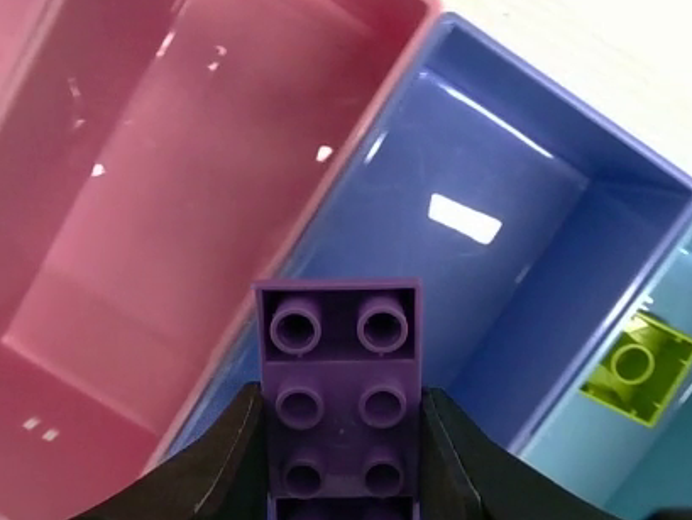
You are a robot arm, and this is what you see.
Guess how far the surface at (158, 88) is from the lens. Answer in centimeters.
About 21.9 centimeters
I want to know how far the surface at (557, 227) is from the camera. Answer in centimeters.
About 22.1 centimeters
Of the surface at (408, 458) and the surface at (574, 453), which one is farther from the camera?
The surface at (574, 453)
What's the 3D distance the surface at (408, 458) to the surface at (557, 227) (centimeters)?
About 11.8 centimeters
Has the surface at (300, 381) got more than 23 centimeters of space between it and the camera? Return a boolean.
False
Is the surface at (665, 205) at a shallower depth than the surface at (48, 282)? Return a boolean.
True
